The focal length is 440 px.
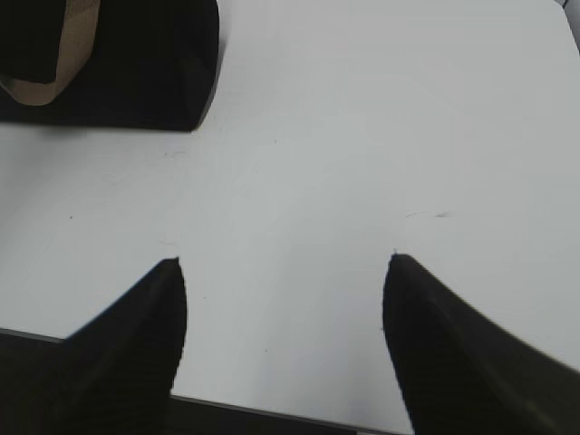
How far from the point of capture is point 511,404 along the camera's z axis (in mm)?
61

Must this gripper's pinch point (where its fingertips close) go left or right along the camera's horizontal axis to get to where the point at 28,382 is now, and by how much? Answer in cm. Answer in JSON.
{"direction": "left", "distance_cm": 3.8}

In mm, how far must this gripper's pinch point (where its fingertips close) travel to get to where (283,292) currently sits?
240

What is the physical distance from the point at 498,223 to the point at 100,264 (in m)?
0.341

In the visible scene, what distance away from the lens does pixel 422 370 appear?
0.314 feet

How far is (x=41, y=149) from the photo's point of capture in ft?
1.422

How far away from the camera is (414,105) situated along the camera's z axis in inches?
18.44

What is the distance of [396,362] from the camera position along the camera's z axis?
113 mm

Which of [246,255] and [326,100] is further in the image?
[326,100]

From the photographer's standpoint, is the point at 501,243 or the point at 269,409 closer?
the point at 269,409

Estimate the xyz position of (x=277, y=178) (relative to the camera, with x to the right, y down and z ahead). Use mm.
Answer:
(-13, -21, 416)

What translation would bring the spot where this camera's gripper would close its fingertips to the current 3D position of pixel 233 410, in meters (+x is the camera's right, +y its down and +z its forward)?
(-0.040, 0.120, 0.189)

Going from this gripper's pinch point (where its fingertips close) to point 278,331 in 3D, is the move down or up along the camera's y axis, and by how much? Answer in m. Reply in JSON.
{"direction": "down", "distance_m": 0.074}

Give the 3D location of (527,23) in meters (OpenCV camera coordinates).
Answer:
(0.285, -0.216, 0.543)

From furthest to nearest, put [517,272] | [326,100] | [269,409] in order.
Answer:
[326,100] > [517,272] > [269,409]

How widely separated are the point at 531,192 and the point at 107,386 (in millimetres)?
421

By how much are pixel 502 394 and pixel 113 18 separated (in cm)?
38.6

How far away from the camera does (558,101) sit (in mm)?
472

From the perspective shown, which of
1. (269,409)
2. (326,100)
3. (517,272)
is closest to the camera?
(269,409)

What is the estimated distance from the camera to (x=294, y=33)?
530 mm

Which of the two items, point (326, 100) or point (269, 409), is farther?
point (326, 100)

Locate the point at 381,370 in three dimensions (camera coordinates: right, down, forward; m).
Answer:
(0.065, 0.123, 0.324)

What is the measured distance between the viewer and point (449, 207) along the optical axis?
1.312 ft

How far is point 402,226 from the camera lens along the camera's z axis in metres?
0.389

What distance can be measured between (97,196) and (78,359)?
14.20 inches

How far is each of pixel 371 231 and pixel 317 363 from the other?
0.398ft

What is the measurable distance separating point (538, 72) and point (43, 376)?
1.816 ft
